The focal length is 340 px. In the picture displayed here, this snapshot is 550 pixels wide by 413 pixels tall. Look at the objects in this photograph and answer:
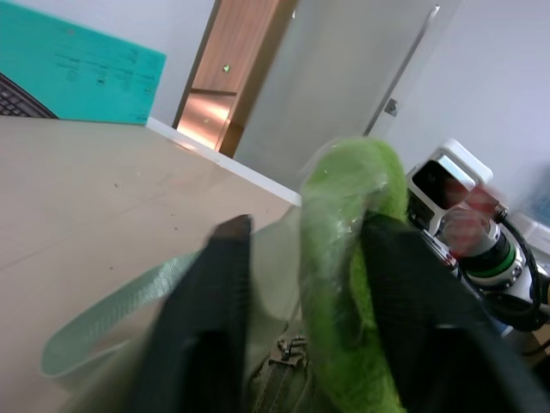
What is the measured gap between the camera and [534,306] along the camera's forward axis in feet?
1.20

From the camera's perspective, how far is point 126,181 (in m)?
0.49

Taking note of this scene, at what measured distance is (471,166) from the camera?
0.869ft

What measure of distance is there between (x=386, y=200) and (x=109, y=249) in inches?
12.74

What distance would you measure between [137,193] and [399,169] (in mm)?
441

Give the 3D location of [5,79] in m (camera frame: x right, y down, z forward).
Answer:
(-0.391, -0.185, 0.484)

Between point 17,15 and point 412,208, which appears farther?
point 17,15

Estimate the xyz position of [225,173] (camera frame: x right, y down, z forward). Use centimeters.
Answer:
(-10.7, -7.3, 72.8)

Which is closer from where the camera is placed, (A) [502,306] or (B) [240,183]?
(A) [502,306]

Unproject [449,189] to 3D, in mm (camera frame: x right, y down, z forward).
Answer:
(141, -14, 273)

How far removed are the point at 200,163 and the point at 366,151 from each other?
64.2 cm

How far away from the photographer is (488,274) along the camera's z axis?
368 mm

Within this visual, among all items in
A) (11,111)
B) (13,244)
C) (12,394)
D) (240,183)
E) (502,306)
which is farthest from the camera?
(240,183)

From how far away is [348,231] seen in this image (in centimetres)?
8.7

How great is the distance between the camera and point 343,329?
0.08 metres

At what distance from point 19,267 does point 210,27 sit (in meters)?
1.17

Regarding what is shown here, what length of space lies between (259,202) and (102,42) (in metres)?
0.40

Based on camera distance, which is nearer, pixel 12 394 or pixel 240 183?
pixel 12 394

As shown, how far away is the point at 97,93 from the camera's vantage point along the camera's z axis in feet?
2.04

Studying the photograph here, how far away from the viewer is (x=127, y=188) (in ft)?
1.56

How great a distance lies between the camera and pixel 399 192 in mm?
98

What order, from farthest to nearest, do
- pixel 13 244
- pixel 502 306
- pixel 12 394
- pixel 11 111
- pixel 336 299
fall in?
pixel 11 111
pixel 502 306
pixel 13 244
pixel 12 394
pixel 336 299

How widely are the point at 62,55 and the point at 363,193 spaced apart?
24.59 inches
